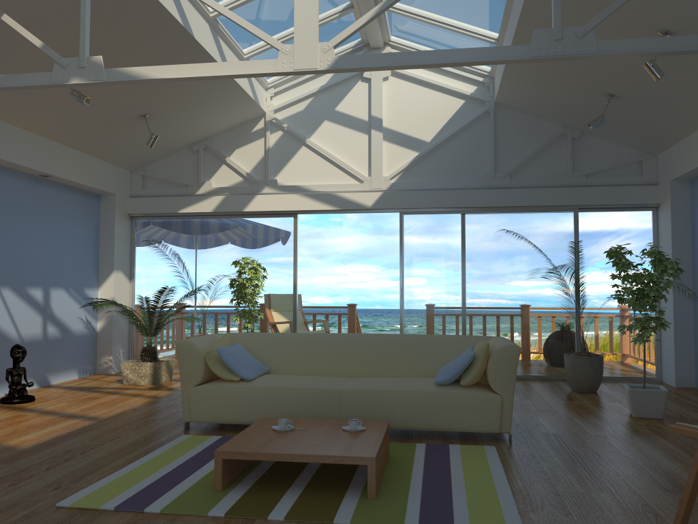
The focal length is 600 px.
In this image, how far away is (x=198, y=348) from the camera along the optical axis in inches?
171

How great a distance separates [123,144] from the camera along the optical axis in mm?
6940

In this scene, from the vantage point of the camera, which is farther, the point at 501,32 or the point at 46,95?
the point at 501,32

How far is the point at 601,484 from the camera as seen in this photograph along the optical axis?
123 inches

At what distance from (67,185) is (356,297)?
8009 mm

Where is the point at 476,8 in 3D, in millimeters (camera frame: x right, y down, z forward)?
(1215, -2421, 5780)

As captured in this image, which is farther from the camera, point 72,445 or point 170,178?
point 170,178

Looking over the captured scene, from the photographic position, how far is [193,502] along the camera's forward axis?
2.81 metres

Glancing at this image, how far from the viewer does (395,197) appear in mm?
7235

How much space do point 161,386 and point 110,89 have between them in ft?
9.94

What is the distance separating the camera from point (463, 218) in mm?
7175

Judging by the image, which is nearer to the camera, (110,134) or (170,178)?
(110,134)

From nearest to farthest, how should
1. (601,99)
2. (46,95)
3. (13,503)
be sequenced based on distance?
(13,503), (46,95), (601,99)

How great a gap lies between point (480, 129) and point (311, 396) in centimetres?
437

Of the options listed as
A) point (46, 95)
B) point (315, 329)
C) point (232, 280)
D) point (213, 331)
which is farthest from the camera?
point (315, 329)

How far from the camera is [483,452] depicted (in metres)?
3.71

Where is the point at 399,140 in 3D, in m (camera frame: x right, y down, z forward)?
(0.61, -1.48, 7.37)

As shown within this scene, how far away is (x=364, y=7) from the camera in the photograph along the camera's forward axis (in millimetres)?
6338

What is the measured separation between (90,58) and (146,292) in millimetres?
4581

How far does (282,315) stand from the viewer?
749 centimetres

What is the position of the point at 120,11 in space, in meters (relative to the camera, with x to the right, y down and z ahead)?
(-1.75, -1.92, 4.64)

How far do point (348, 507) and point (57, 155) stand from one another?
5.19 m

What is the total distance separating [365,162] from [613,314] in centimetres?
340
